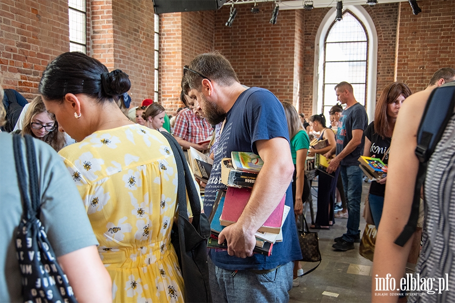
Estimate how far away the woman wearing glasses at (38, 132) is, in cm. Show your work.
Edge pixels: (30, 103), (61, 148)
Physical size ≈ 35.7 cm
Apparent size = sqrt((61 - 30)^2 + (148 - 103)^2) = 55 px
Focal length ≈ 370 px
Distance from the camera = focal length * physical size / apparent size = 370 * 35.7 / 55 = 240.2 cm
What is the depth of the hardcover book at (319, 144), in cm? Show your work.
Edge pixels: (310, 144), (328, 144)
Physical size ≈ 29.7 cm
Apparent size = 328 - 310 = 18 px
Distance from the camera = focal length * physical size / apparent size = 370 * 29.7 / 18 = 610.5 cm
